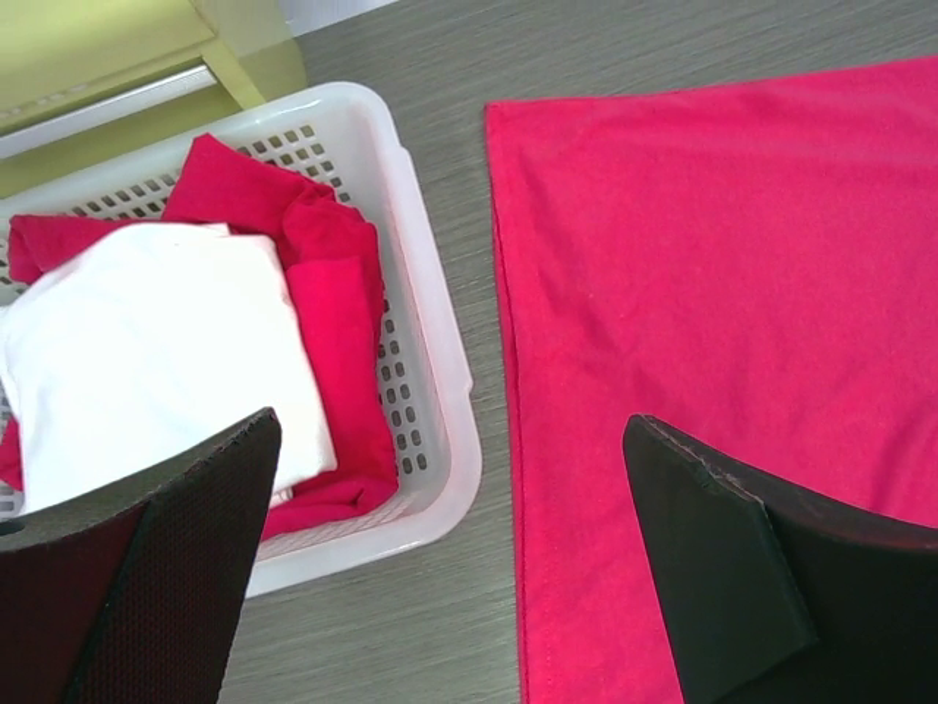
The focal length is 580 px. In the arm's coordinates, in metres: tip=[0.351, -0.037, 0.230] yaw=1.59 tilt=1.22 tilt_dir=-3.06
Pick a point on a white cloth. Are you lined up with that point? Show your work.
White cloth: at (157, 338)
Where the gripper would land if it went straight down: (526, 501)
Error right in the picture: about -0.207 m
Error up in the picture: about 0.091 m
Picture right, in the arm's axes = (cos(yaw), sin(yaw)) = (cos(1.59), sin(1.59)) = (-0.019, 1.000)
Picture up, in the arm's axes = (-sin(yaw), cos(yaw)) = (-1.000, -0.019)
Move = error right * picture right + error up * picture up = -0.207 * (-0.019, 1.000) + 0.091 * (-1.000, -0.019) = (-0.087, -0.209) m
New position = tip + move = (0.351, -0.037) + (-0.087, -0.209) = (0.264, -0.246) m
Distance to move = sqrt((-0.087)^2 + (-0.209)^2) = 0.226 m
Lined up (within 0.02 m)? 0.226 >= 0.02, so no
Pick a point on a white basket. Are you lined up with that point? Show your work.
White basket: at (330, 132)
Where the gripper would land if it went straight down: (526, 501)
Error right in the picture: about -0.102 m
Error up in the picture: about 0.211 m
Picture right, in the arm's axes = (cos(yaw), sin(yaw)) = (cos(1.59), sin(1.59)) = (-0.019, 1.000)
Picture up, in the arm's axes = (-sin(yaw), cos(yaw)) = (-1.000, -0.019)
Move = error right * picture right + error up * picture up = -0.102 * (-0.019, 1.000) + 0.211 * (-1.000, -0.019) = (-0.209, -0.106) m
New position = tip + move = (0.351, -0.037) + (-0.209, -0.106) = (0.142, -0.143) m
Distance to move = sqrt((-0.209)^2 + (-0.106)^2) = 0.234 m
Lined up (within 0.02 m)? 0.234 >= 0.02, so no
